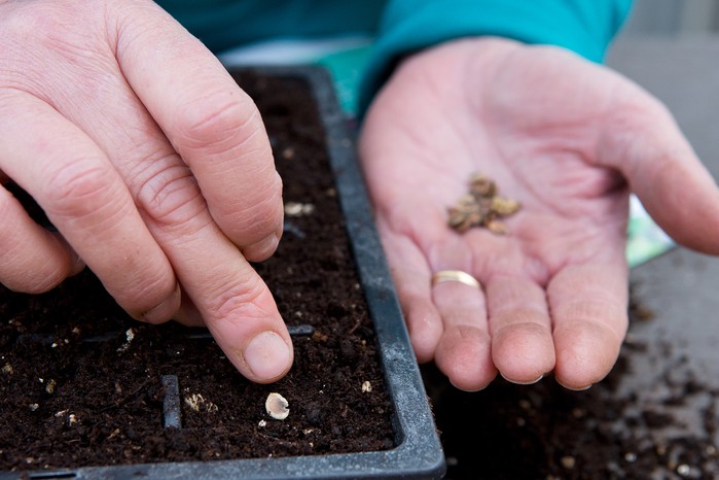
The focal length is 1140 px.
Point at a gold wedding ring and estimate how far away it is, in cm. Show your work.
Pixel: (455, 277)
Endpoints: (432, 275), (478, 281)
Apparent span = √((478 - 432)² + (281 - 275)²) = 46 px
Actual span ≈ 1.8 cm
Distance = focal length · actual span / apparent span = 1140 · 1.8 / 46 = 44.6 cm
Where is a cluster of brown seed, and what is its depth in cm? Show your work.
Pixel: (481, 207)
Endpoints: (450, 213), (518, 202)
Apparent span = √((518 - 450)² + (213 - 202)²) = 69 px
Actual span ≈ 2.9 cm
Distance = focal length · actual span / apparent span = 1140 · 2.9 / 69 = 47.9 cm
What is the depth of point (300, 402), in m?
0.35
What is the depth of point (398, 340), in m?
0.38
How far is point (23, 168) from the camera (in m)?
0.33
